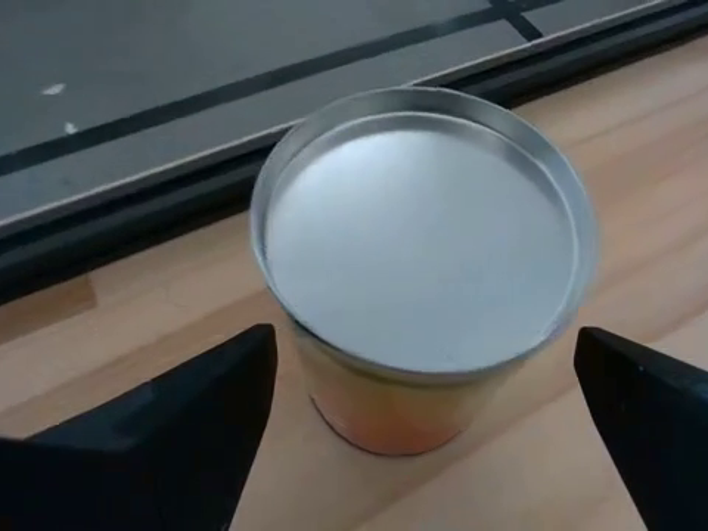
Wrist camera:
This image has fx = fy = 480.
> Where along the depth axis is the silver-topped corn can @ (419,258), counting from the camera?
It's about 3.2 inches away.
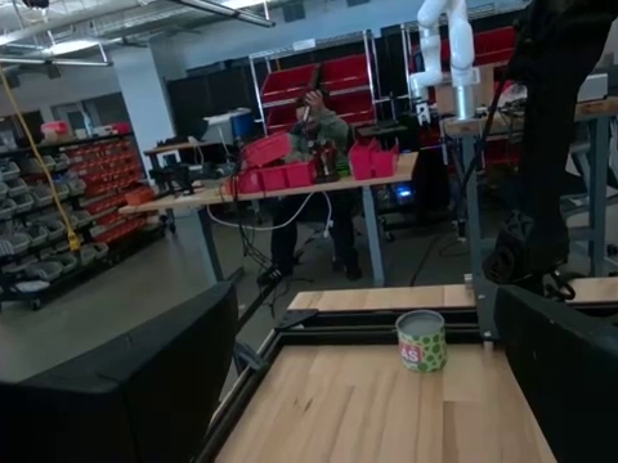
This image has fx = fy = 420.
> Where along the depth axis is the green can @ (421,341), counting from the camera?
It's about 20.5 inches away.
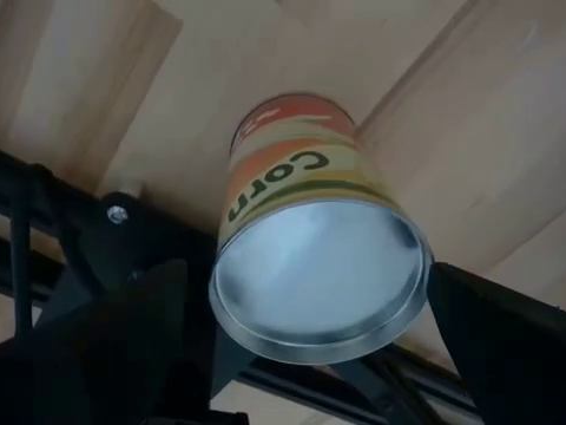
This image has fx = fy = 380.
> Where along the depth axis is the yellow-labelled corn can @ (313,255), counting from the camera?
It's about 4.3 inches away.
